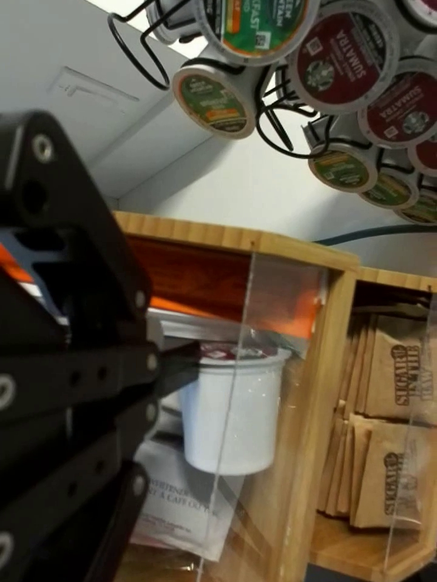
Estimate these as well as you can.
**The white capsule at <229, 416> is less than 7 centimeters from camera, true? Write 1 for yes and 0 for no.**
0

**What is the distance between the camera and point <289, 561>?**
18.7 centimeters

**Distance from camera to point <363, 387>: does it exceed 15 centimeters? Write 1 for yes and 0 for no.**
1

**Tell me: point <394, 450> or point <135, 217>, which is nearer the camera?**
point <135, 217>

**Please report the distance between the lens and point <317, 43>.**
20.7 centimeters

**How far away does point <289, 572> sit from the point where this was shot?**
18.7 centimeters

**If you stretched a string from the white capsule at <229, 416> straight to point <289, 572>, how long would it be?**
7.6 centimeters

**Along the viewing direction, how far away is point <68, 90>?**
64.3 centimeters

